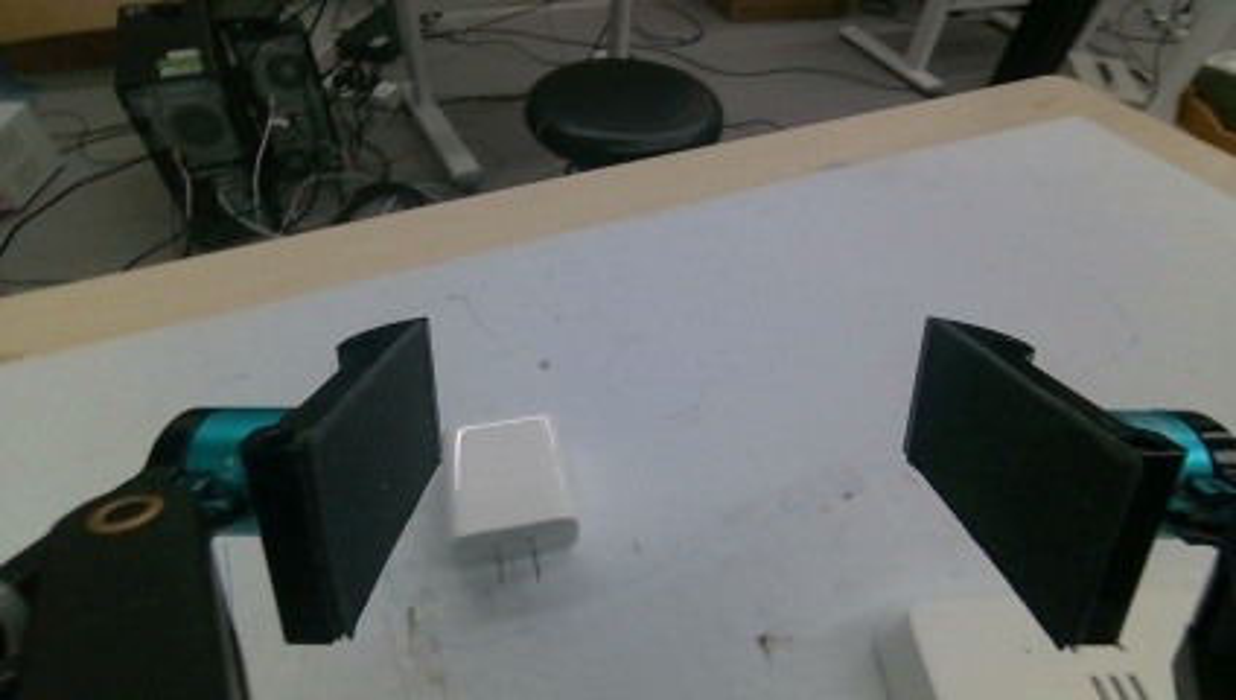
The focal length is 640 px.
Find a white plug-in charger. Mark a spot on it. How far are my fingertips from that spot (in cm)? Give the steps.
Where the fingertips would meet: at (672, 392), depth ≈ 11.4 cm
White plug-in charger: at (511, 479), depth ≈ 23.8 cm
Forward = object depth − fingertip depth = 23.8 − 11.4 = 12.4 cm
Right of the fingertips ≈ -5.0 cm
Down from the fingertips ≈ 4.1 cm
Total distance = √(forward² + right² + down²) = √(12.4² + (-5.0)² + 4.1²) = 14.0 cm
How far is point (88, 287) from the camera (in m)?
0.34
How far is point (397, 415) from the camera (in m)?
0.09
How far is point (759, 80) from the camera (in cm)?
206.0
